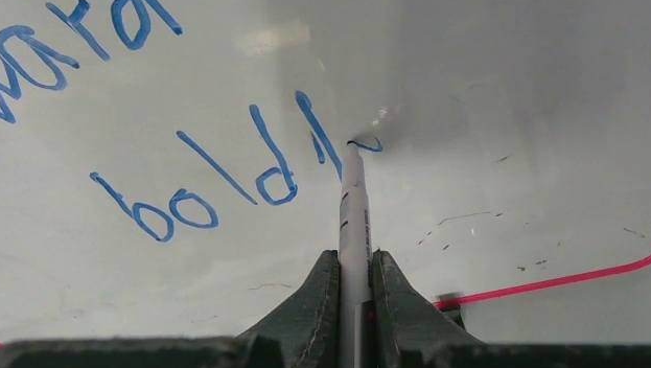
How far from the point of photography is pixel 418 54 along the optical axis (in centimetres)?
15.3

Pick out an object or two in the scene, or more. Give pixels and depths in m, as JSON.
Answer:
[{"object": "marker", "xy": [353, 194], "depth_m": 0.149}]

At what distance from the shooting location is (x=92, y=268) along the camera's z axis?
9.89 inches

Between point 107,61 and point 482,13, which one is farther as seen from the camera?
point 107,61

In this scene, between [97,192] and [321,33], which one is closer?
[321,33]

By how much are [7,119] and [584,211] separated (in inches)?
9.73

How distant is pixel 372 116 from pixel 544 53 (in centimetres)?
6.4

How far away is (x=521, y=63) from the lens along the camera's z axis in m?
0.152

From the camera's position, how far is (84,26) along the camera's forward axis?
155mm

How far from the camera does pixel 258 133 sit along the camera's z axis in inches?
7.14

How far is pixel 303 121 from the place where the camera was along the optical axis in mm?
176

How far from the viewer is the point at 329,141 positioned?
18.2 centimetres

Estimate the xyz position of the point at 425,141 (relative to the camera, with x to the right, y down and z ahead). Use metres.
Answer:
(0.040, -0.017, 0.178)

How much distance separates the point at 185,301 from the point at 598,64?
0.241 m

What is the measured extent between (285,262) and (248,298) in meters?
0.044

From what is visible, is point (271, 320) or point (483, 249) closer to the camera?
point (271, 320)

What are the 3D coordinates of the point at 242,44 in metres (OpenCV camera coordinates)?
(-0.027, -0.047, 0.156)

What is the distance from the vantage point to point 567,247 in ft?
0.715
